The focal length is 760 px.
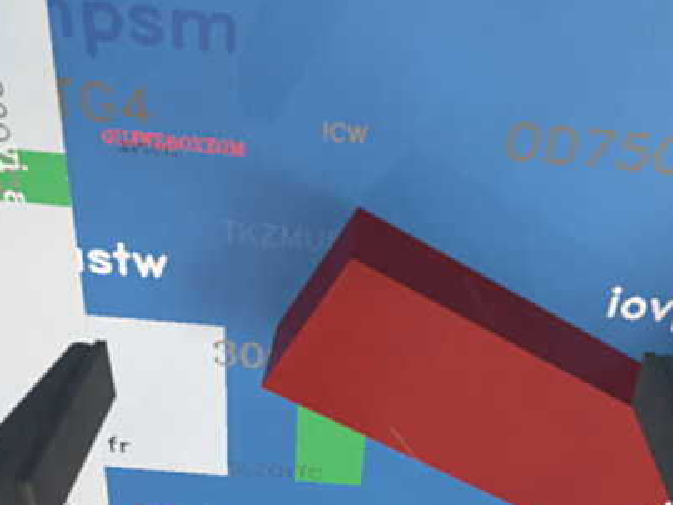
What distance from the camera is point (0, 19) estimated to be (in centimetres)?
17.0

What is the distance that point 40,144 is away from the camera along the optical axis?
18.5 cm

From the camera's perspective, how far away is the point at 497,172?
0.585 feet

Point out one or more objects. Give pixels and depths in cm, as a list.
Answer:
- block (468, 382): 18.1 cm

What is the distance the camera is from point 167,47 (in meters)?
0.170

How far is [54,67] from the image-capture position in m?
0.175

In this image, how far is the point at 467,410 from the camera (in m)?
0.186

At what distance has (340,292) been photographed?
6.72 inches

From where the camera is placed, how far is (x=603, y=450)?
18.9cm
